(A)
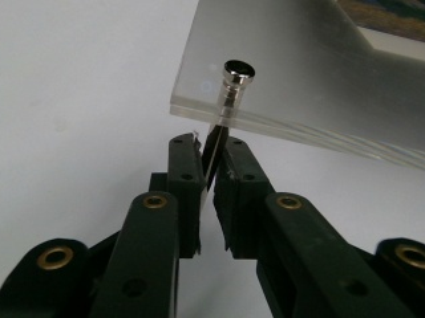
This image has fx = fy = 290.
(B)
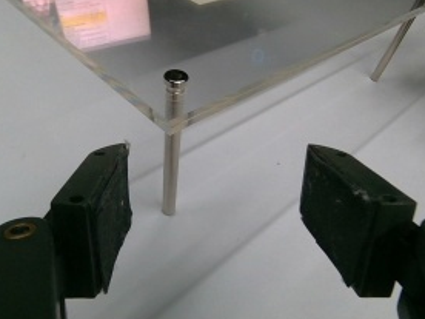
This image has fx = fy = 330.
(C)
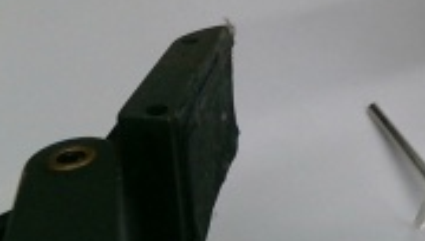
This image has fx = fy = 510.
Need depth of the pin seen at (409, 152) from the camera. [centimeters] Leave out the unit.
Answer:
25.3
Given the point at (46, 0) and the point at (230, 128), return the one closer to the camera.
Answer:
point at (230, 128)
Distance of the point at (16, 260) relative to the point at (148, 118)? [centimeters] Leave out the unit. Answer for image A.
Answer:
8.5
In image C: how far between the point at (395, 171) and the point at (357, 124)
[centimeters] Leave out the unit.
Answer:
3.2
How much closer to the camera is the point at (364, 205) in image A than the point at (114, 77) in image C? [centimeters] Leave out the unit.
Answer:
12.0
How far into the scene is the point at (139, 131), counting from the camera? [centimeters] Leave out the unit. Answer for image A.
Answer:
14.1
